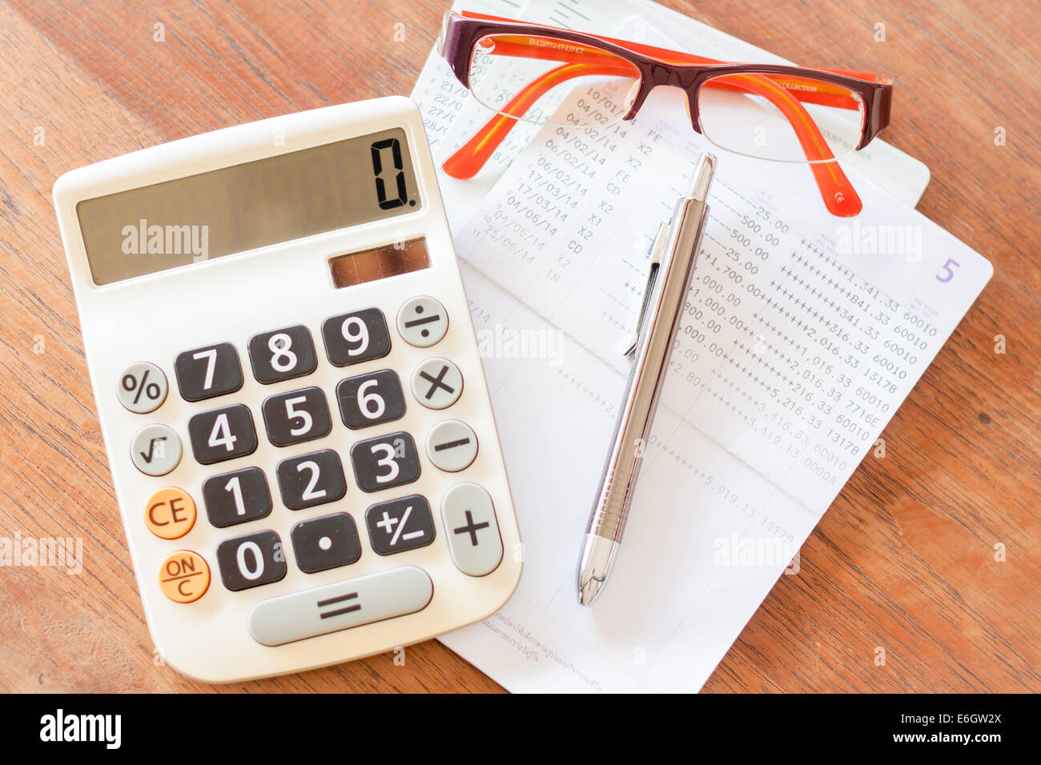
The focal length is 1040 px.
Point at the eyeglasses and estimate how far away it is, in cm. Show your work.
Location: (637, 70)
Endpoints: (440, 51), (884, 126)
Apparent size = √((884 - 440)² + (126 - 51)²) = 450 px
Actual size ≈ 14.2 cm
Distance = focal length × actual size / apparent size = 1040 × 14.2 / 450 = 32.8 cm
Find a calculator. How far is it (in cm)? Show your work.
Location: (291, 393)
Endpoints: (233, 130), (350, 658)
Apparent size = √((350 - 233)² + (658 - 130)²) = 541 px
Actual size ≈ 15.2 cm
Distance = focal length × actual size / apparent size = 1040 × 15.2 / 541 = 29.2 cm
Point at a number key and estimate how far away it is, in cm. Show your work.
Location: (311, 478)
Endpoints: (278, 487), (343, 471)
Apparent size = √((343 - 278)² + (487 - 471)²) = 67 px
Actual size ≈ 1.8 cm
Distance = focal length × actual size / apparent size = 1040 × 1.8 / 67 = 27.9 cm
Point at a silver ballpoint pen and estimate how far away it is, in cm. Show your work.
Location: (644, 379)
Endpoints: (584, 604), (703, 154)
Apparent size = √((703 - 584)² + (604 - 154)²) = 465 px
Actual size ≈ 13.8 cm
Distance = focal length × actual size / apparent size = 1040 × 13.8 / 465 = 30.9 cm
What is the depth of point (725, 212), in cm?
32.7
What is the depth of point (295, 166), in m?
0.295
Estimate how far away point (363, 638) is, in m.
0.287
